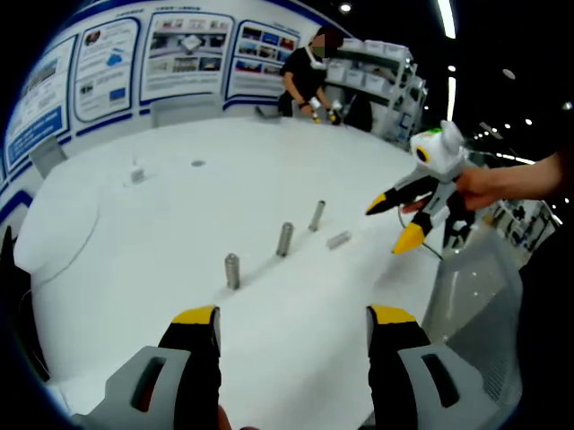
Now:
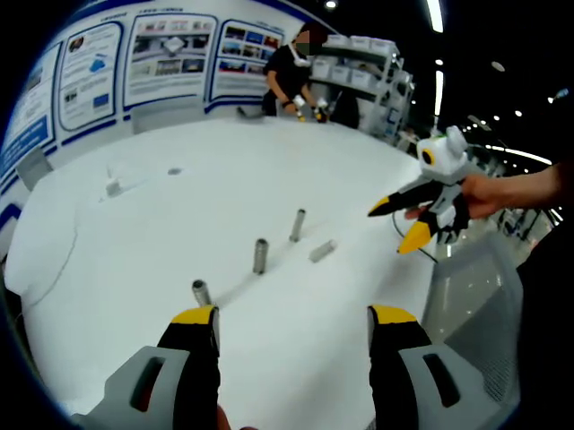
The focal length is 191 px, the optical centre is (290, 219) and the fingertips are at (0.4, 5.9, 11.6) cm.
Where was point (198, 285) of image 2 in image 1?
[230, 260]
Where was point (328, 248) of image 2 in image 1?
[343, 238]
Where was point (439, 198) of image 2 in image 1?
[433, 196]
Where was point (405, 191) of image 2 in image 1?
[401, 187]
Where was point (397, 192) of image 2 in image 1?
[393, 188]
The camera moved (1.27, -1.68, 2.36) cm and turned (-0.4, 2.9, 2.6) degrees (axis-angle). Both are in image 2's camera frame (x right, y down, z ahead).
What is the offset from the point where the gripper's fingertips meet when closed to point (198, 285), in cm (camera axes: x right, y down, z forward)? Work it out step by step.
Same point in image 1: (230, 260)
Lens distortion: too large to triangulate
Depth by eye: about 15.7 cm
Right of the camera: about -8.6 cm
Down from the camera: about 6.2 cm
Offset = (right, down, depth) - fingertips = (-8.6, 6.2, 15.7) - (0.4, 5.9, 11.6) = (-9.0, 0.3, 4.1) cm
If I closed now, would that point be between the fingertips? no
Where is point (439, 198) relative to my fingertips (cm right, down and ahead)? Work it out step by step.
Same point in image 1: (433, 196)
Lens distortion: too large to triangulate
Depth by eye: about 20.1 cm
Right of the camera: about 20.2 cm
Down from the camera: about -2.9 cm
Offset = (right, down, depth) - fingertips = (20.2, -2.9, 20.1) - (0.4, 5.9, 11.6) = (19.8, -8.8, 8.5) cm
If I closed now, would that point be between the fingertips? no
